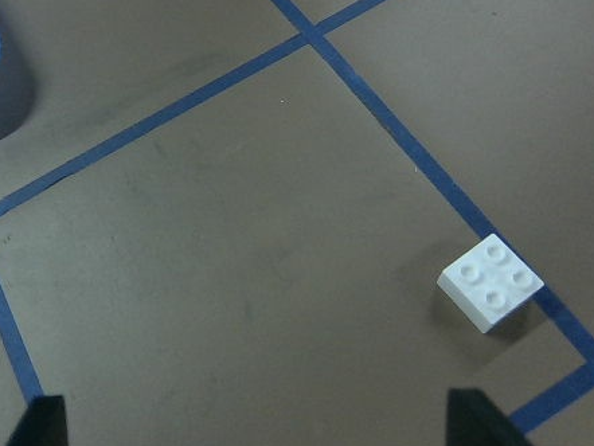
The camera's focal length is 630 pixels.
To fit around the white block near <489, 282>, the fingers should spread 3.4 cm.
